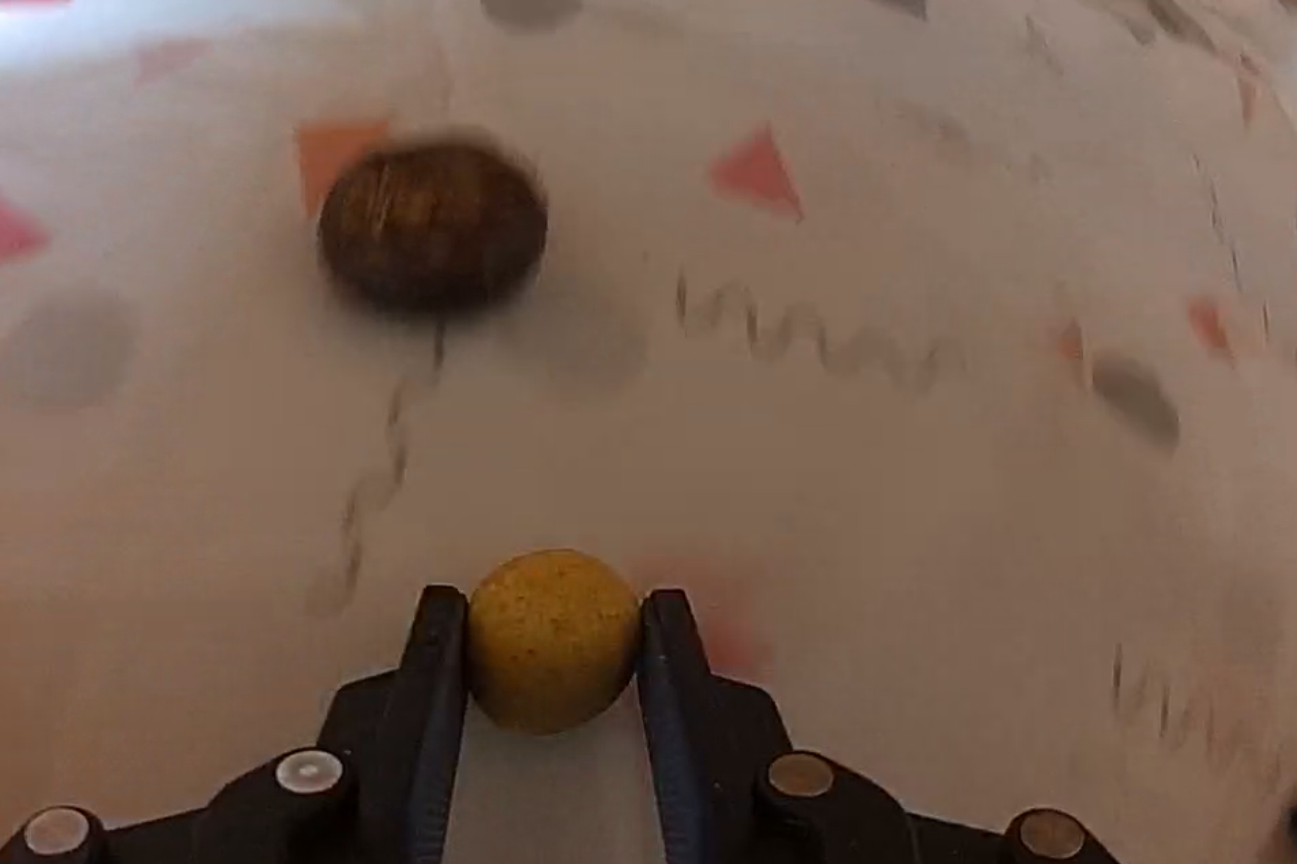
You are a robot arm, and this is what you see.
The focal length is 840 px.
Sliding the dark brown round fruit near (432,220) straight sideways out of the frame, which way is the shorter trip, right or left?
Left.
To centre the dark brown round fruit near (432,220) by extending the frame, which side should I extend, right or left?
Left.
